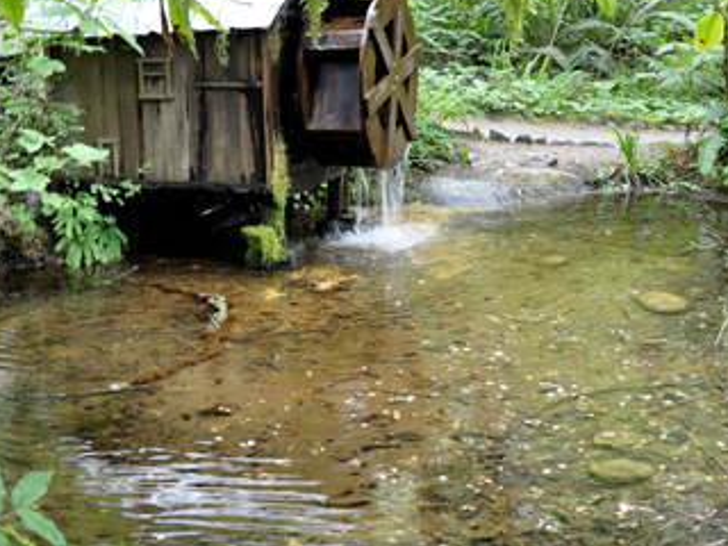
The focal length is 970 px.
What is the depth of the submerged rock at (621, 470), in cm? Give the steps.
Opposite edges: (589, 471), (654, 471)
Actual size ≈ 33.4 cm
Apparent size = 654 − 589 = 65 px
Distance = focal length × actual size ÷ apparent size = 970 × 33.4 ÷ 65 = 498.4 cm
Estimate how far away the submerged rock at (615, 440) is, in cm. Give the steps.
Opposite edges: (592, 440), (645, 441)
Actual size ≈ 29.4 cm
Apparent size = √((645 − 592)² + (441 − 440)²) = 53 px
Distance = focal length × actual size ÷ apparent size = 970 × 29.4 ÷ 53 = 538.1 cm
